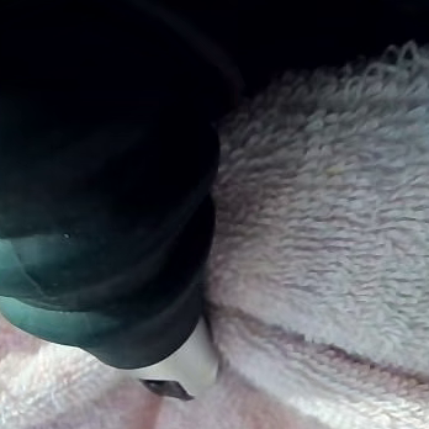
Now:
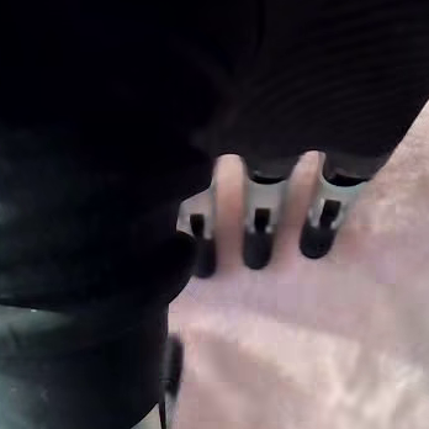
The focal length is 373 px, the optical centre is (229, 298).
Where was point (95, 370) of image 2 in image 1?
on the gripper
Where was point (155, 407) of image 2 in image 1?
on the gripper
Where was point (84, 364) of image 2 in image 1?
on the gripper
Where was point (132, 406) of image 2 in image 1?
on the gripper
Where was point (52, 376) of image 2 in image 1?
on the gripper
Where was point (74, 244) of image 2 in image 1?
on the gripper
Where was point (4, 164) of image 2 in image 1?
on the gripper
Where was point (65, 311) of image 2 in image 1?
on the gripper
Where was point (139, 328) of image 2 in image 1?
on the gripper
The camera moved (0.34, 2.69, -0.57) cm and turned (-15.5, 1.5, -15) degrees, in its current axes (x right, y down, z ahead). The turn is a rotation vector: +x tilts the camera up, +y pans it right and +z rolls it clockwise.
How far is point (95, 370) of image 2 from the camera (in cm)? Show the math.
In image 1: it moves with the camera, so can't triangulate
Depth ≈ 6.4 cm
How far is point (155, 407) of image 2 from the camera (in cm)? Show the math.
In image 1: it moves with the camera, so can't triangulate
Depth ≈ 7.9 cm
